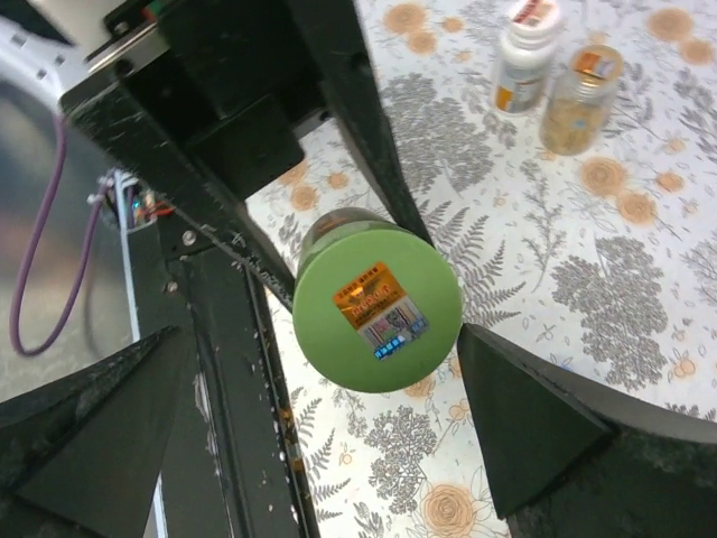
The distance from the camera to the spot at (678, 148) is 46.2 cm.
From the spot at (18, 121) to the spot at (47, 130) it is 5.5 cm.
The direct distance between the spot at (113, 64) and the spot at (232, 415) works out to 35.6 cm.
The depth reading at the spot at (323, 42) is 15.9 cm.
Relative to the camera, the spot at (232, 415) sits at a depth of 44.2 cm.
